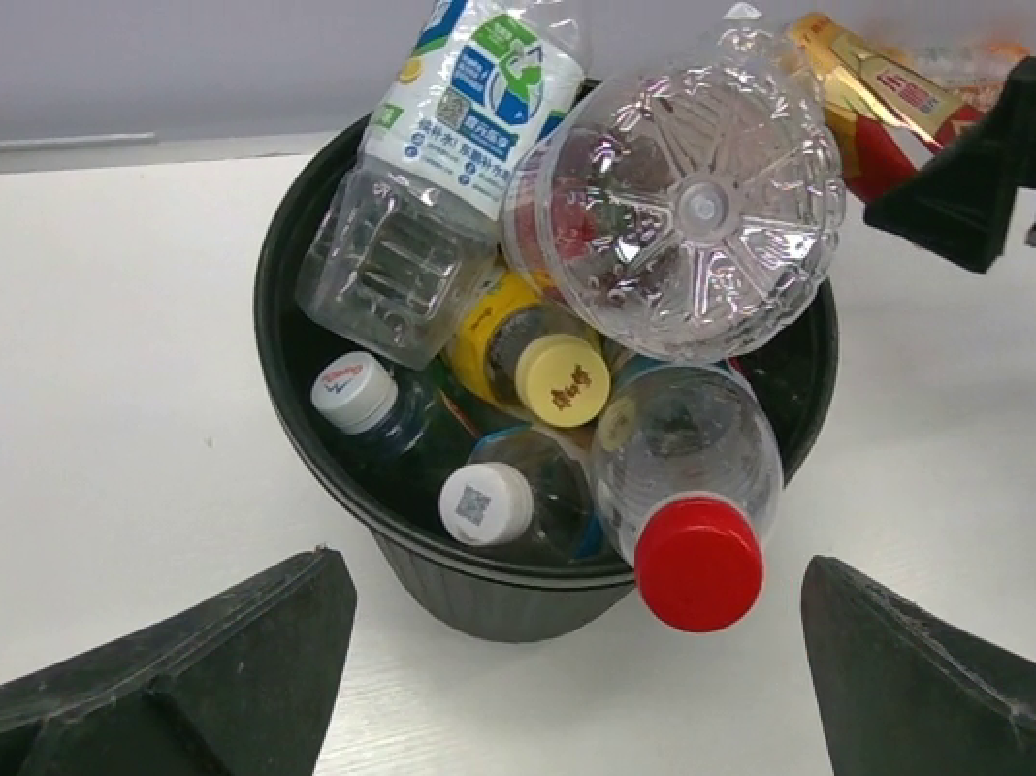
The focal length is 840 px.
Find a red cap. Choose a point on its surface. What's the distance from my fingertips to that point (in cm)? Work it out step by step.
Where the fingertips would meet: at (572, 568), depth: about 14.9 cm
Red cap: at (699, 563), depth: about 20.4 cm
Ahead = object depth - fingertip depth = 20.4 - 14.9 = 5.5 cm
Right of the fingertips: about 2.9 cm
Down from the fingertips: about 0.5 cm
Total distance = sqrt(ahead^2 + right^2 + down^2) = sqrt(5.5^2 + 2.9^2 + 0.5^2) = 6.2 cm
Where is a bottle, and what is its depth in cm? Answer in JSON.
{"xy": [487, 82], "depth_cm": 31.2}
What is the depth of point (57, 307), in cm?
59.5
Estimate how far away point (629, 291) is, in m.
0.178
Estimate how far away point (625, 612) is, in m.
0.574
